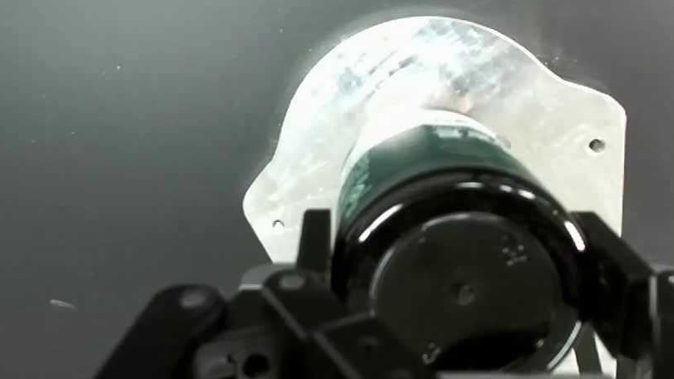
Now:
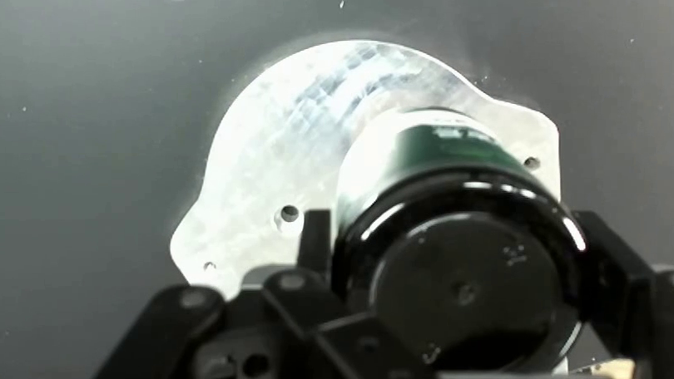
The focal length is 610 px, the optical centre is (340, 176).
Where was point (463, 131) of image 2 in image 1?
moved
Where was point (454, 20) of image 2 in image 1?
[530, 0]
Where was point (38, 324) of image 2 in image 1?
[119, 266]
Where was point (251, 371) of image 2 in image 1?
on the gripper
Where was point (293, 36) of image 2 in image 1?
[370, 10]
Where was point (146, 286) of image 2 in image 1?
[218, 239]
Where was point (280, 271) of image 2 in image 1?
on the gripper
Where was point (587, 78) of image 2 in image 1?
[660, 64]
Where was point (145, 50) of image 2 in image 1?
[231, 17]
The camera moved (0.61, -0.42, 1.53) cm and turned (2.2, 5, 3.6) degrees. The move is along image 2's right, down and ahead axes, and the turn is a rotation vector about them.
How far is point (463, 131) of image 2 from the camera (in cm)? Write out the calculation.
In image 1: it moved, so can't triangulate
Depth ≈ 17.7 cm
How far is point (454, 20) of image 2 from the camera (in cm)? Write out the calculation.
In image 1: (530, 0)
Lens distortion: small
With the camera's turn undone = (530, 0) rotated by (-2.2, -5, -3.6) degrees = (461, 19)
Parallax in x = 461 - 454 = 7 px, too small to triangulate
Depth ≈ 28.6 cm
